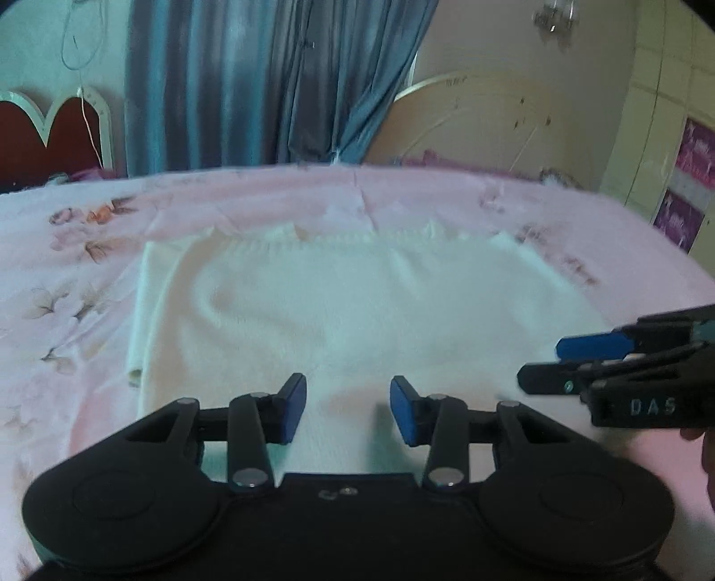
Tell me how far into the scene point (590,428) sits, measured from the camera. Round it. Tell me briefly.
Roughly 16 centimeters from the viewpoint.
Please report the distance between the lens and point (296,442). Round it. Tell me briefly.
About 15 centimeters from the camera.
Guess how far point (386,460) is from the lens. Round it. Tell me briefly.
Point (386,460) sits about 15 centimeters away.
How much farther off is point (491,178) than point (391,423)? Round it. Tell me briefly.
Something like 43 centimeters.
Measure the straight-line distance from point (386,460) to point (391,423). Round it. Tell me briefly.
Just about 2 centimeters.
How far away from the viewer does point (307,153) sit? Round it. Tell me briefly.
Close to 142 centimeters.
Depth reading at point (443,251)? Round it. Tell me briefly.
The camera is 32 centimeters from point (443,251).
